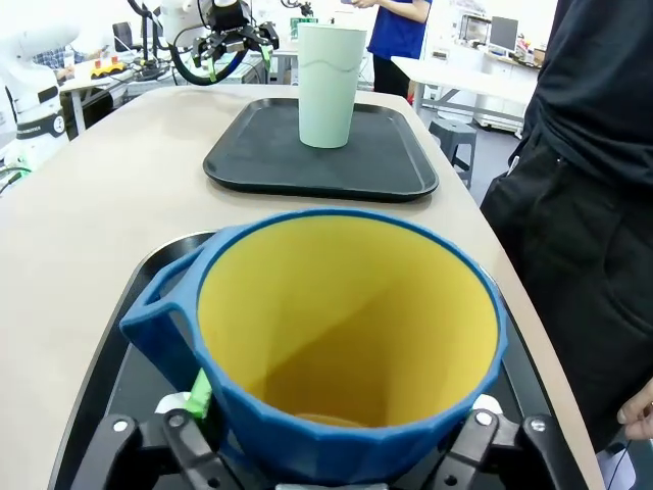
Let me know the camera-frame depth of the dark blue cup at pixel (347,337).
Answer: 14.8 cm.
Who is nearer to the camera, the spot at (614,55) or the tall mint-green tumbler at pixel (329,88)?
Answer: The spot at (614,55).
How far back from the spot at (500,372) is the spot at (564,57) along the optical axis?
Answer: 8.1 cm.
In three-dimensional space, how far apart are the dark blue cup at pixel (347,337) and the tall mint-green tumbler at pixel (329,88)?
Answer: 36.2 cm.
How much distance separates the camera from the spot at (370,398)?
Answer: 15.8 cm.
